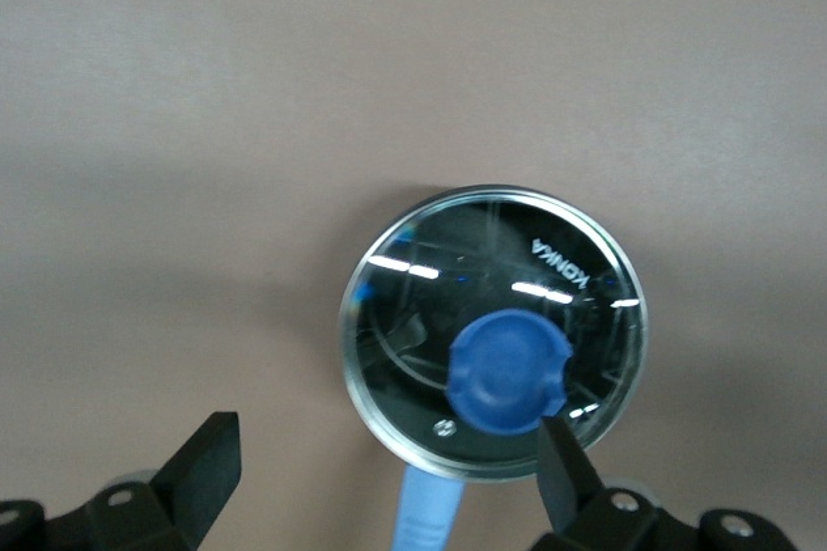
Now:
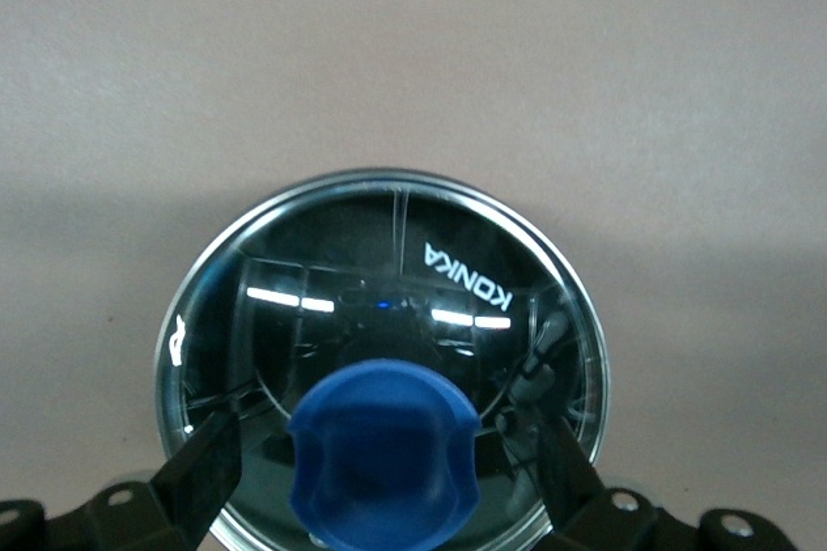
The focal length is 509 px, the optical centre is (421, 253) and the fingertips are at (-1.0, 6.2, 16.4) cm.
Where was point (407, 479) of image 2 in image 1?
[521, 387]
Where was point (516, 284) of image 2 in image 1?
[589, 274]
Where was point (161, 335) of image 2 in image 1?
[348, 288]
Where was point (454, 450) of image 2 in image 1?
[552, 370]
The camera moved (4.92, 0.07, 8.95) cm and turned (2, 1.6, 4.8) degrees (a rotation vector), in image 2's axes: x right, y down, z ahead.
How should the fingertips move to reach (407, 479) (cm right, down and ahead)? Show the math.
In image 1: (521, 387)
Lens distortion: small
With the camera's turn undone = (521, 387) rotated by (-2, -1.6, -4.8) degrees = (519, 397)
Disparity in x = 519 - 407 = 112 px
Pixels from centre = 519 - 421 = 98 px
Depth = (focal length × move right - pixels from centre × move ahead) / disparity = (509 × 4.92 - 98 × 8.95) / 112 = (2504.28 - 877.1) / 112 = 1627.18 / 112 = 14.5 cm
Right of the camera = (x - centre x) × depth / focal length = (407 - 421) × 14.5 / 509 = -0.4 cm
Down from the camera = (y - centre y) × depth / focal length = (479 - 253) × 14.5 / 509 = 6.4 cm
Offset = (right, down, depth) - fingertips = (-0.4, 6.4, 14.5) - (-1.0, 6.2, 16.4) = (0.6, 0.2, -1.9) cm
Between the fingers? yes
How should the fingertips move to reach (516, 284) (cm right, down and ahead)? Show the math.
In image 1: (589, 274)
Lens distortion: small
With the camera's turn undone = (589, 274) rotated by (-2, -1.6, -4.8) degrees = (576, 278)
Disparity in x = 576 - 516 = 60 px
Pixels from centre = 576 - 421 = 155 px
Depth = (focal length × move right - pixels from centre × move ahead) / disparity = (509 × 4.92 - 155 × 8.95) / 60 = (2504.28 - 1387.25) / 60 = 1117.03 / 60 = 18.6 cm
Right of the camera = (x - centre x) × depth / focal length = (516 - 421) × 18.6 / 509 = 3.5 cm
Down from the camera = (y - centre y) × depth / focal length = (284 - 253) × 18.6 / 509 = 1.1 cm
Offset = (right, down, depth) - fingertips = (3.5, 1.1, 18.6) - (-1.0, 6.2, 16.4) = (4.5, -5.1, 2.2) cm
Between the fingers? no
